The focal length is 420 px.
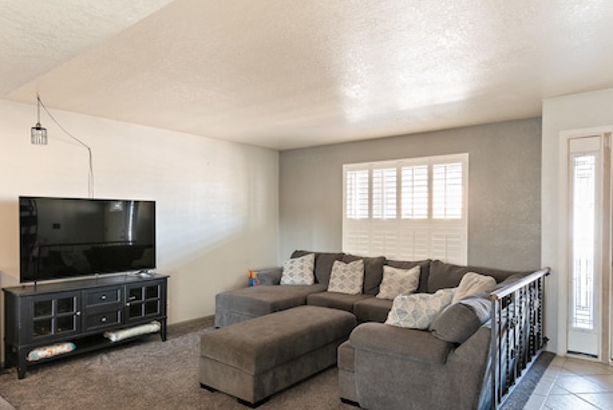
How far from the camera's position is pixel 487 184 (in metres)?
5.01

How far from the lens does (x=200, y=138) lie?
5738mm

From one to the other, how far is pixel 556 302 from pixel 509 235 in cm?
107

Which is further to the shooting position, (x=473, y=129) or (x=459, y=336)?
(x=473, y=129)

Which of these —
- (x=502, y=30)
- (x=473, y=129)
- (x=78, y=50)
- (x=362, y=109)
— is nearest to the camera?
(x=78, y=50)

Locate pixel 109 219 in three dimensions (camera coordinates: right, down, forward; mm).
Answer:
(-2053, 151, 4278)

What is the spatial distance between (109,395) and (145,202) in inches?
83.6

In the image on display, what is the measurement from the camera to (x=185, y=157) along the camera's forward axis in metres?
5.52

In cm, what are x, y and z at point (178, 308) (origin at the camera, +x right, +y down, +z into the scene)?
(-166, 135, 531)

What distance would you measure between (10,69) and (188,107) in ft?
6.44

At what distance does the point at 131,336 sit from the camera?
14.0ft

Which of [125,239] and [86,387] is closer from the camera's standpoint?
[86,387]

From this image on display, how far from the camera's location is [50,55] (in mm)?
2159

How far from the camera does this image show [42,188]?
414 centimetres

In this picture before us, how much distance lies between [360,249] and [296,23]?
4.01 metres

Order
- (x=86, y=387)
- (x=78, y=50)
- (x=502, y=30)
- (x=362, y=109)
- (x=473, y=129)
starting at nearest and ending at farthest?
(x=78, y=50) < (x=502, y=30) < (x=86, y=387) < (x=362, y=109) < (x=473, y=129)

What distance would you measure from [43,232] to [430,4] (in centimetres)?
363

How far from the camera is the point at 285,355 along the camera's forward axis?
3.26 metres

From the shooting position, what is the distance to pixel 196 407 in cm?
299

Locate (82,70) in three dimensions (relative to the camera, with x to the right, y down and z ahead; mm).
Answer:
(-1674, -997, 3123)

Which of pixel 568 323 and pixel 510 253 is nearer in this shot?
pixel 568 323

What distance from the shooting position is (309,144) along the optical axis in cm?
638

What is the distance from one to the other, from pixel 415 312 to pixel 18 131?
397 centimetres
